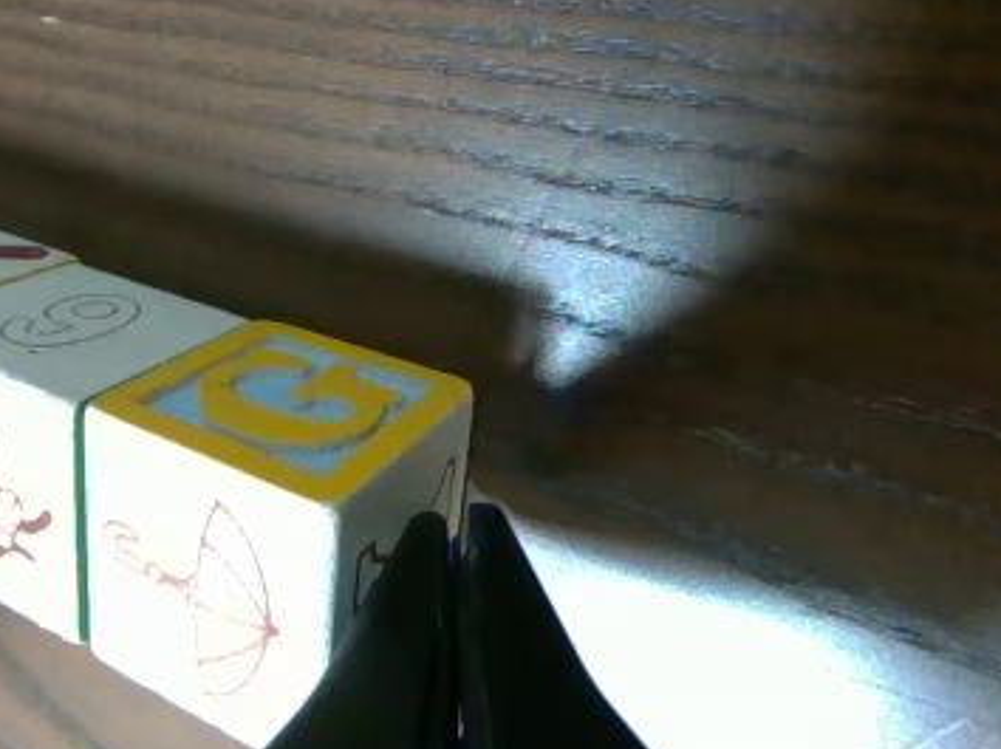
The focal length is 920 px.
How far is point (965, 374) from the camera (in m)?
0.080
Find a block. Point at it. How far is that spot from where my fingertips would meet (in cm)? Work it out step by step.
Where the fingertips would meet: pixel (436, 587), depth ≈ 9.5 cm
Block: pixel (272, 447), depth ≈ 8.3 cm
Ahead = object depth − fingertip depth = 8.3 − 9.5 = -1.2 cm
Right of the fingertips ≈ -1.5 cm
Down from the fingertips ≈ -1.7 cm
Distance = √(ahead² + right² + down²) = √((-1.2)² + (-1.5)² + (-1.7)²) = 2.6 cm
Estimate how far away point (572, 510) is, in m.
0.101
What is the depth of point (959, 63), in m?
0.074
